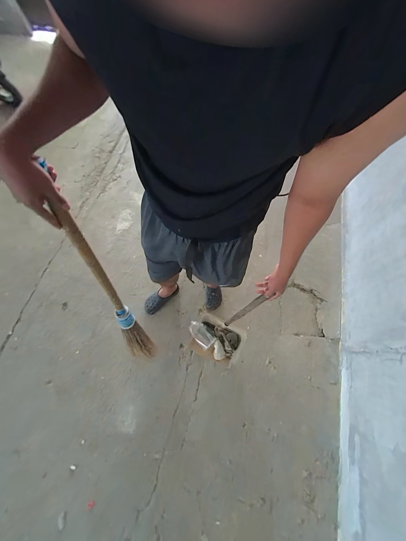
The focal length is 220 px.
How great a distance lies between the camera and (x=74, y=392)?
4.160 ft

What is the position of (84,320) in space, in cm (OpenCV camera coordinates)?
(-75.2, 31.6, 140.2)

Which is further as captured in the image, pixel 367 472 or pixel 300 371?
pixel 300 371

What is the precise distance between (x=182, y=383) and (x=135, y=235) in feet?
3.386

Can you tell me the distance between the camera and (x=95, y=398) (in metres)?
1.234

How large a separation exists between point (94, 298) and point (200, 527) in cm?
131.6

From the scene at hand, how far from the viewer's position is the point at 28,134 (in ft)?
1.196

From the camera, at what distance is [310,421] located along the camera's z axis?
1180mm

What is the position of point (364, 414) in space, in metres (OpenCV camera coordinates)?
(0.743, 0.665, 1.015)

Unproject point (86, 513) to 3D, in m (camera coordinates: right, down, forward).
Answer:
(-0.566, 1.178, 1.067)

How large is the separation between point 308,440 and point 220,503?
0.531m

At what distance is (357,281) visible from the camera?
1273 millimetres

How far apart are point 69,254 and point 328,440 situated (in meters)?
1.930

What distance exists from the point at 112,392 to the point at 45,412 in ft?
1.234

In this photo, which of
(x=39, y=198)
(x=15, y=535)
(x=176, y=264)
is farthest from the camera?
(x=15, y=535)

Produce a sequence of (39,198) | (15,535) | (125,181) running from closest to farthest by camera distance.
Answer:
(39,198), (15,535), (125,181)

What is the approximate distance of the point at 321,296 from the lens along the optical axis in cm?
141.3

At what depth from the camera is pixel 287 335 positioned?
53.40 inches

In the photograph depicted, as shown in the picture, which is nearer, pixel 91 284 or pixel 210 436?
pixel 210 436

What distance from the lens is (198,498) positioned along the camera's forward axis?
109.4 centimetres

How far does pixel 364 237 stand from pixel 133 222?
1517 mm

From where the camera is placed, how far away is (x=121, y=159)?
1.843m

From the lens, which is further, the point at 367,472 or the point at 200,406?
the point at 200,406
